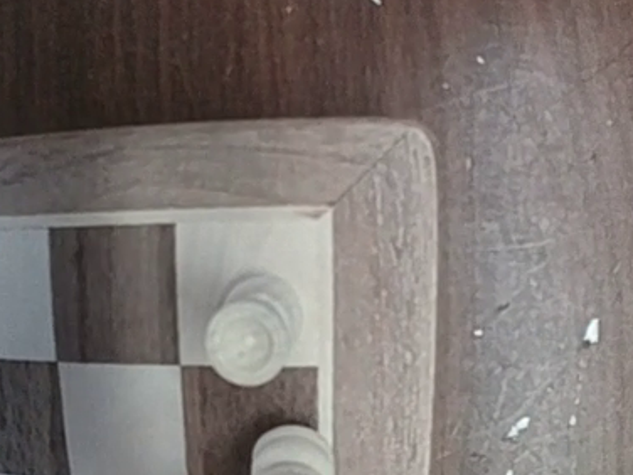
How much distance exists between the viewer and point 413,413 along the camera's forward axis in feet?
0.385

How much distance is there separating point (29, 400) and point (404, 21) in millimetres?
132

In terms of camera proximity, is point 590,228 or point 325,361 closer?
point 325,361

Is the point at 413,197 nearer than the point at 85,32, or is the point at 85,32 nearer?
the point at 413,197

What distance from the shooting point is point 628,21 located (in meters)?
0.138

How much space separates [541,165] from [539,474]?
84mm

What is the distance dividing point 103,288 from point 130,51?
2.60 inches

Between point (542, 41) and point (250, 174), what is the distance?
88 millimetres

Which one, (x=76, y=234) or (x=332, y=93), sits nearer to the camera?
(x=76, y=234)

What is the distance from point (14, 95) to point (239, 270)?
0.289 ft

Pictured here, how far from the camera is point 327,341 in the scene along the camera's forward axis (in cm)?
11.7

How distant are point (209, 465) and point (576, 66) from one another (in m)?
0.137

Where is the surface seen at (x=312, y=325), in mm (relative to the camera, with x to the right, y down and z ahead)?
(-1, 18, 117)

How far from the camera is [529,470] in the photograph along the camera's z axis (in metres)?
0.141

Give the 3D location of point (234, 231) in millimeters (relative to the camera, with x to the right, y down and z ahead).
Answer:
(-17, -1, 116)

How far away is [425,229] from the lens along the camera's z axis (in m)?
0.116

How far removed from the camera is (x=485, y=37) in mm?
139

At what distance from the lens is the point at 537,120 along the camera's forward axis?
0.457 feet

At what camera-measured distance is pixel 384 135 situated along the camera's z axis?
0.380ft

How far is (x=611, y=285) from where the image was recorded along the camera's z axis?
0.140 meters

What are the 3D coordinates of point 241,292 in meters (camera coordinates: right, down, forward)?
(-0.015, 0.011, 0.115)
